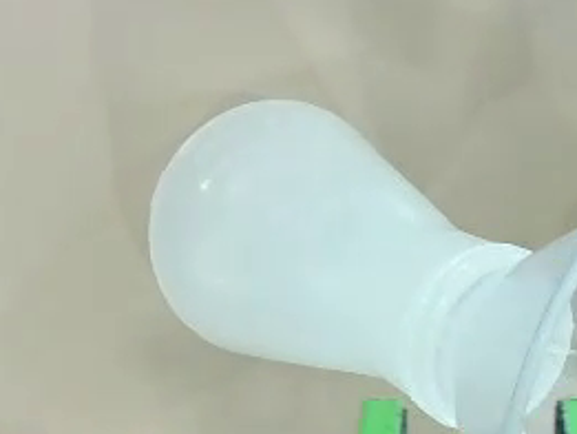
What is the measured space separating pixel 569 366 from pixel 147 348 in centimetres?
19.9

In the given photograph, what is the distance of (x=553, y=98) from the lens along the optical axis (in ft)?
1.26

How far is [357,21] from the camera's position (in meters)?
0.34

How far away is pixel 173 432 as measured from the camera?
1.113 ft

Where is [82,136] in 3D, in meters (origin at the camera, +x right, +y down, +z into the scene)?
(-0.081, -0.031, 0.306)

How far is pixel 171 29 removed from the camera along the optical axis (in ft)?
1.02

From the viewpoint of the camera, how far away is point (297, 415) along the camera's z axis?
1.181 feet

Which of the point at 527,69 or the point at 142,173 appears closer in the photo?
the point at 142,173

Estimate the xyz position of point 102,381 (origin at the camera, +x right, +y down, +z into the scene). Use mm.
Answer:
(-79, 67, 324)

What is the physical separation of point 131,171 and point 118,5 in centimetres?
6.5

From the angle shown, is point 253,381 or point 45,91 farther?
point 253,381

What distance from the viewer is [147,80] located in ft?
1.02

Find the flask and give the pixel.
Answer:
(319, 275)

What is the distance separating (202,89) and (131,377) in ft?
0.40

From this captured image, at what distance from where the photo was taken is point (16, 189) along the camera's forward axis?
11.79 inches

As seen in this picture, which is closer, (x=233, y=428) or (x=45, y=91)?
(x=45, y=91)

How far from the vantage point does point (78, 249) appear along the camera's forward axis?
31.2 centimetres

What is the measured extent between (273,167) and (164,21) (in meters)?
0.07
